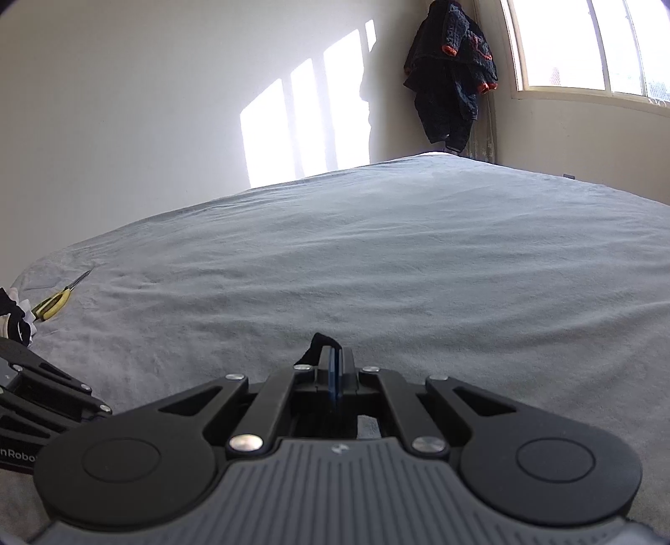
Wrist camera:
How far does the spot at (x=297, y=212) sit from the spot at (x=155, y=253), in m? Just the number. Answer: 0.304
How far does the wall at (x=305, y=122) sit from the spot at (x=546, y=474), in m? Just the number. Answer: 1.841
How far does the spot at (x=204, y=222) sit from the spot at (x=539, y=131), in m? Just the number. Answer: 2.134
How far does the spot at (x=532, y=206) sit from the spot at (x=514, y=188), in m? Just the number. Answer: 0.205
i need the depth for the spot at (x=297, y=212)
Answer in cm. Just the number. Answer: 64.7
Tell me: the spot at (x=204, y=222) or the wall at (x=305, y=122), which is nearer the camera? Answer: spot at (x=204, y=222)
